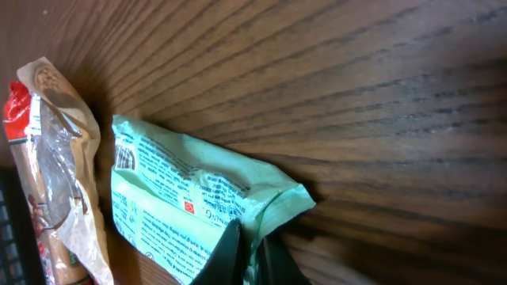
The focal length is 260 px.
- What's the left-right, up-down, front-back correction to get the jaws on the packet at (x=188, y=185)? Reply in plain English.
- To touch the packet at (x=188, y=185), the robot must shift its gripper 27 millimetres to the left, 6 millimetres up and 23 millimetres forward.
